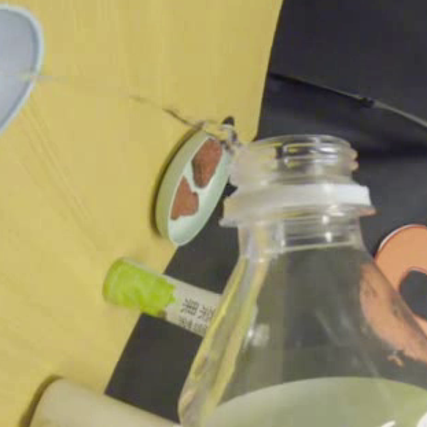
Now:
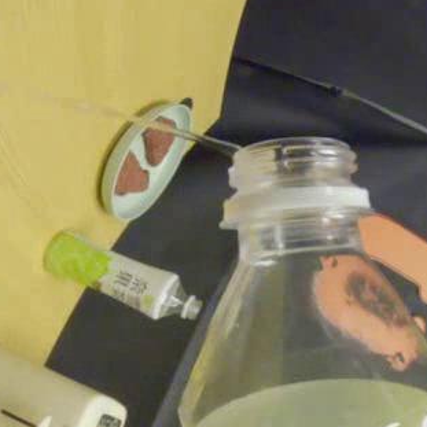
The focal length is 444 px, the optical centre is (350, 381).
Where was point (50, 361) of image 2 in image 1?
[110, 389]
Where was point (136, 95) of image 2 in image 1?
[180, 114]
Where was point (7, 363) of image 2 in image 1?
[75, 396]
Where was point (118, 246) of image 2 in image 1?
[171, 270]
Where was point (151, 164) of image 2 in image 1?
[199, 185]
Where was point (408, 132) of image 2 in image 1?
out of view
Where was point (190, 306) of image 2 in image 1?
hidden
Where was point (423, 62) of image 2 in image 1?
out of view
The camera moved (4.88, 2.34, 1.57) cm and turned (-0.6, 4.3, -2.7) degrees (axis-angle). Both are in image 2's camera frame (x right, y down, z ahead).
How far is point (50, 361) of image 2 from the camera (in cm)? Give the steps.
Match in image 1: (110, 389)
Lens distortion: too large to triangulate
Depth by eye: about 62.2 cm
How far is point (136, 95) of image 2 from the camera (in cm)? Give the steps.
Match in image 1: (180, 114)
Lens distortion: too large to triangulate
Depth by eye: about 40.3 cm
